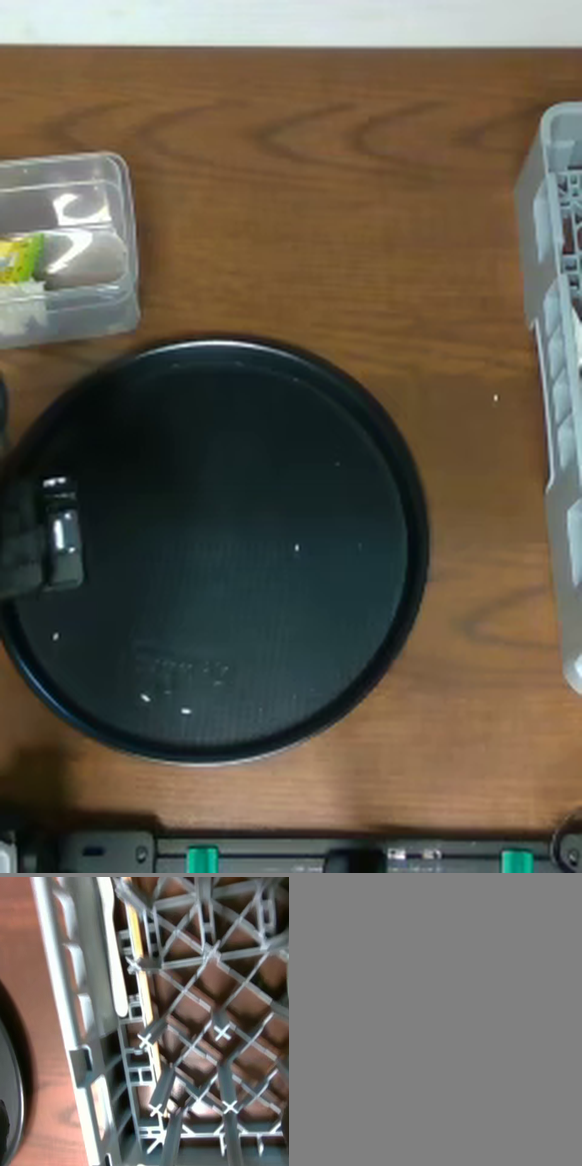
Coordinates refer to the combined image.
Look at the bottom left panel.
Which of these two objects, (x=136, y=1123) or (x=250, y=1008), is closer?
(x=250, y=1008)

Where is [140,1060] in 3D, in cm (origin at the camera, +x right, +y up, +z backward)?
(-0.4, -4.0, -28.5)

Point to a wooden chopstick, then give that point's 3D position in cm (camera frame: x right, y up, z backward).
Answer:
(136, 951), at (-0.7, 6.6, -25.8)

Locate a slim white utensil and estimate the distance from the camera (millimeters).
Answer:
(111, 948), 258 millimeters

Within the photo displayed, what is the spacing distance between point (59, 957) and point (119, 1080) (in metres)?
0.143

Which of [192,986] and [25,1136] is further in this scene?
[25,1136]

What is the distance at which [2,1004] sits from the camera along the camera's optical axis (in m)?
0.321

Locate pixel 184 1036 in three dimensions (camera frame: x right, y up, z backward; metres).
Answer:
(0.039, -0.015, -0.273)

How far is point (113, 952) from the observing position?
25.8 centimetres

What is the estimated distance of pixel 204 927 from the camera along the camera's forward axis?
0.810 ft

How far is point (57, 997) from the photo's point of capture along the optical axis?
0.194 meters

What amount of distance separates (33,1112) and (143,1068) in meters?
0.164

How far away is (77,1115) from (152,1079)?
111 mm

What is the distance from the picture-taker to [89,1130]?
20.8cm

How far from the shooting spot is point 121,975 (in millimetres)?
259

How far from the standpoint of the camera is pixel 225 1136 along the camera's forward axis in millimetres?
267

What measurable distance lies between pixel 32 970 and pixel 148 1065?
0.546ft

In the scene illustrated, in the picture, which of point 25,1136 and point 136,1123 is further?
point 25,1136

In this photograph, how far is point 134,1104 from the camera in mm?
289

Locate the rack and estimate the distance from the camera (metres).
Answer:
(76, 1058), 0.202 metres
